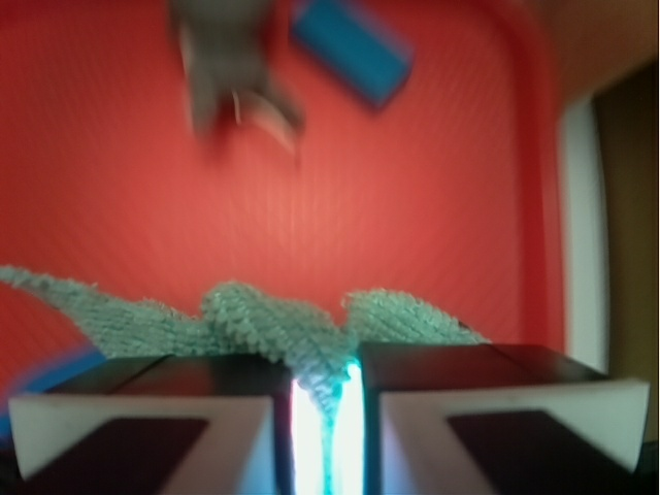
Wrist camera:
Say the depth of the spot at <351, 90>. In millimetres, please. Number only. 178
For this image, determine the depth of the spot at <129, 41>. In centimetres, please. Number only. 16.9
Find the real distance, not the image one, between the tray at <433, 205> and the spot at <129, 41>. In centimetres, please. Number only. 18.4
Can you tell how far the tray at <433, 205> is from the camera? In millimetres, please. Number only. 183
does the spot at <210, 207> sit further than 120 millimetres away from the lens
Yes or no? Yes
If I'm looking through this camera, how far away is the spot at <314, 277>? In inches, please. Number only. 6.9
